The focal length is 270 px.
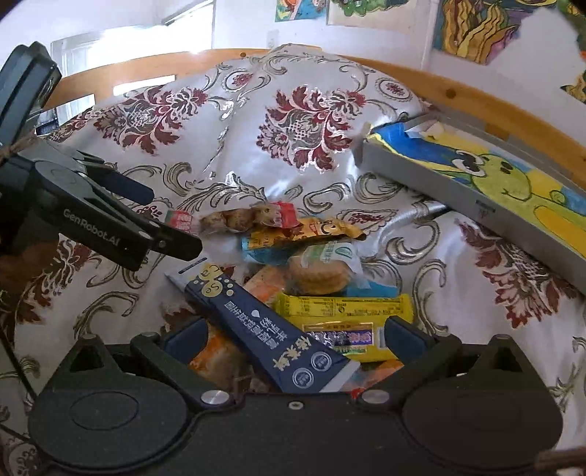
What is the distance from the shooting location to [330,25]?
55.1cm

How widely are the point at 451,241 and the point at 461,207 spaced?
0.166ft

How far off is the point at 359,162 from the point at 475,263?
203mm

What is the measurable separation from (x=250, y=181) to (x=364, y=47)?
52.6 centimetres

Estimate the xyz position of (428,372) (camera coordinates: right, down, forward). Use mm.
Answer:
(36, 33, 64)

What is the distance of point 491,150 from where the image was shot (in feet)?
1.206

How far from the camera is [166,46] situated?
91.4 centimetres

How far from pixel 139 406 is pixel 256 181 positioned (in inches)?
11.66

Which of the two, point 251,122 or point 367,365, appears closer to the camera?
point 367,365

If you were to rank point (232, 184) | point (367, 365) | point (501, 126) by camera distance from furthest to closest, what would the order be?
point (501, 126)
point (232, 184)
point (367, 365)

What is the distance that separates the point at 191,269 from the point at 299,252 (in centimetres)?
9.1

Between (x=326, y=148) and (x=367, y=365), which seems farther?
(x=326, y=148)

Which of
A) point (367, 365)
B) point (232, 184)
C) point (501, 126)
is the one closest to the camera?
point (367, 365)

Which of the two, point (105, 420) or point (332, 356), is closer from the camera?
point (105, 420)

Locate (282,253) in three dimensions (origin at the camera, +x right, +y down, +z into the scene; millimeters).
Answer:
(-13, 1, 250)

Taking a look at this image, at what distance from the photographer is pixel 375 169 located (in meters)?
0.326

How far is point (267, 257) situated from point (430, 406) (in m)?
0.214

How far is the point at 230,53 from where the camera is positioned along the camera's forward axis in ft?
1.668

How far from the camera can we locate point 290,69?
1.335 feet

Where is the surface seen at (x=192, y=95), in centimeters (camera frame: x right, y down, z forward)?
(-17.9, -26.9, 38.8)

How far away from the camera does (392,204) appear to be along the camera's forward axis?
307mm

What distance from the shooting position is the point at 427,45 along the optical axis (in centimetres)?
41.5

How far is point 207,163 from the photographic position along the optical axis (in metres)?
0.353
